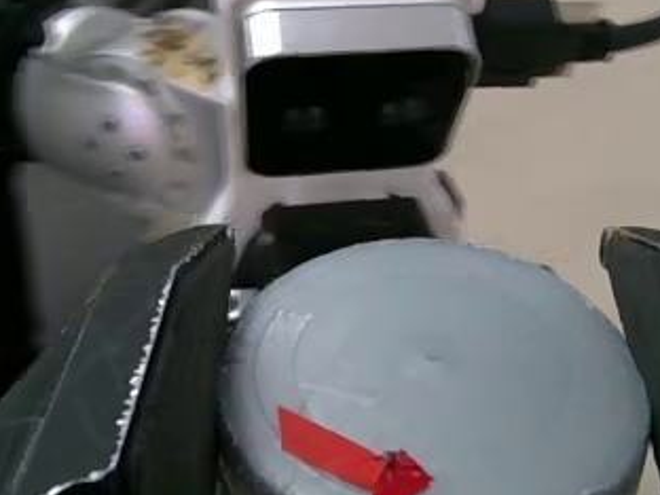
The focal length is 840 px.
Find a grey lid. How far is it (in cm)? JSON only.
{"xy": [457, 356], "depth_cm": 8.9}
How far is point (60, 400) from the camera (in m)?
0.06
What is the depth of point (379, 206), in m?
0.17
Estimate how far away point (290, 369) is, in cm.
8.7
